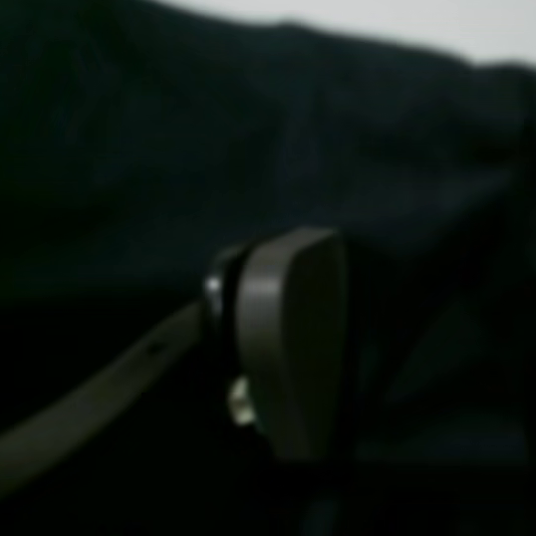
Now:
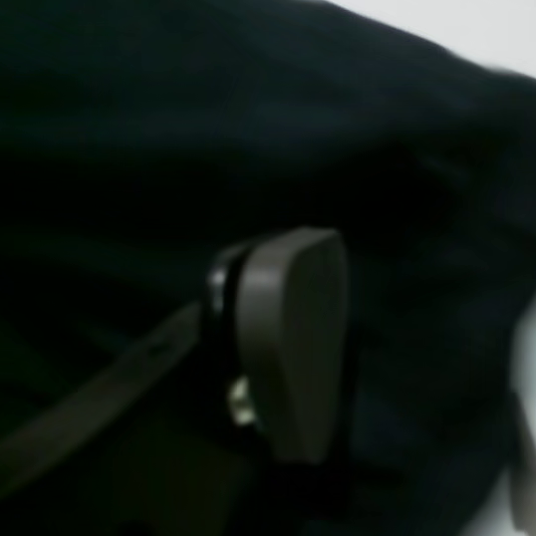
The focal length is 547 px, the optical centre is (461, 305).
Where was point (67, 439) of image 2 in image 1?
on the gripper
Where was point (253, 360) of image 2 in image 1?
on the gripper
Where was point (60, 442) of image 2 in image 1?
on the gripper
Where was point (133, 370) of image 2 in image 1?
on the gripper
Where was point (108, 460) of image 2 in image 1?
on the gripper
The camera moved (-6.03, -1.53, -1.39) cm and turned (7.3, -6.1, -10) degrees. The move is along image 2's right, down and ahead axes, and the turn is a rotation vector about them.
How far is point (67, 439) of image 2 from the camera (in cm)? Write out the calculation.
In image 1: it moves with the camera, so can't triangulate
Estimated depth ≈ 5.7 cm
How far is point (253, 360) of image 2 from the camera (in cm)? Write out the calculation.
In image 1: it moves with the camera, so can't triangulate
Estimated depth ≈ 7.9 cm
